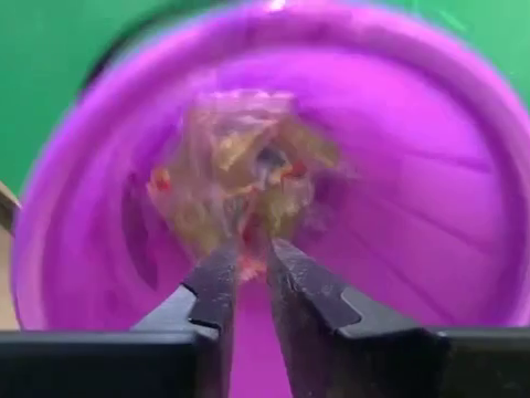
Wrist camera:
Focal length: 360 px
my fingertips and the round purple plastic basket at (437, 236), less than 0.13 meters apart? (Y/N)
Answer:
Y
